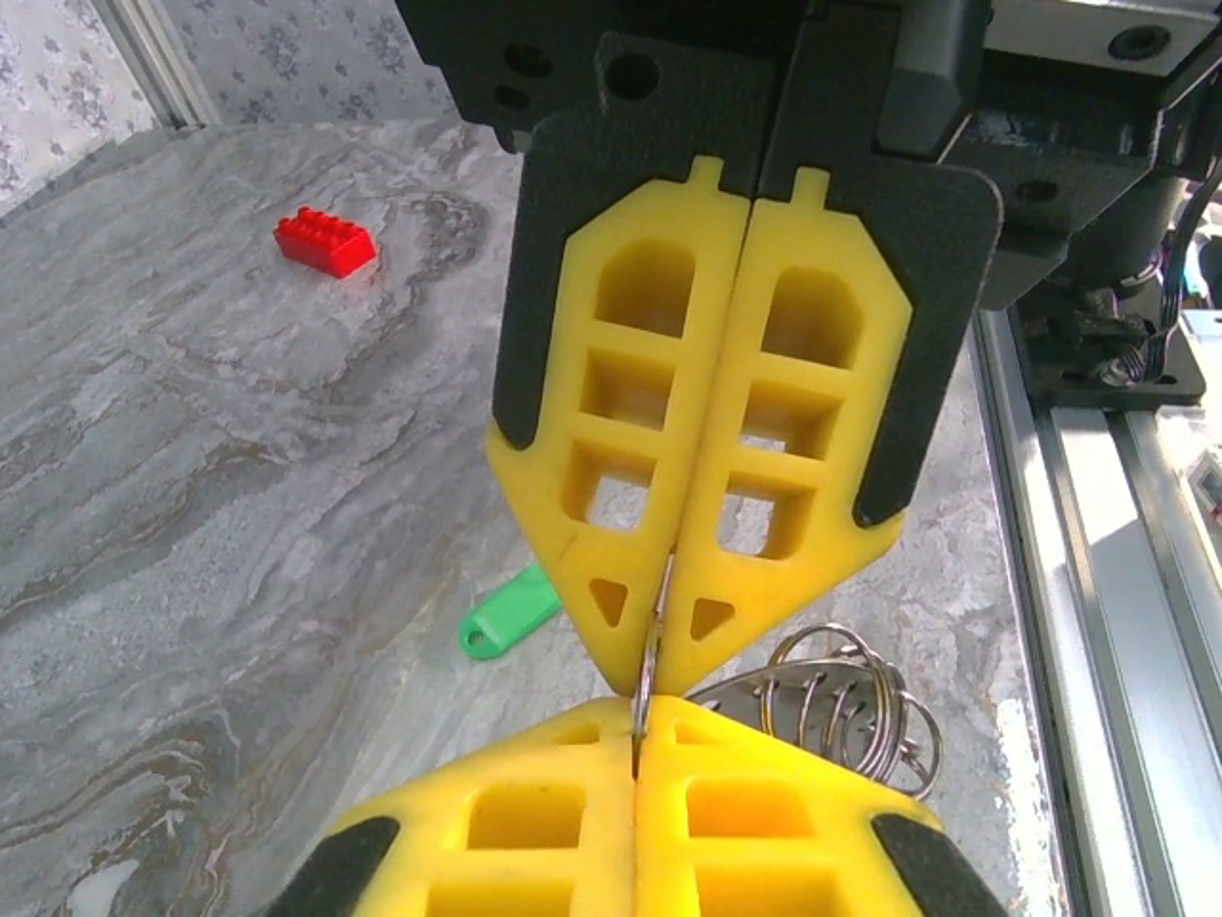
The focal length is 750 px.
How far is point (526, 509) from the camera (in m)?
0.091
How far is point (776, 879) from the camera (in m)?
0.059
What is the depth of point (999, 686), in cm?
25.0
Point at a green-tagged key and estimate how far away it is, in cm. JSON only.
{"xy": [512, 612], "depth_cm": 28.5}
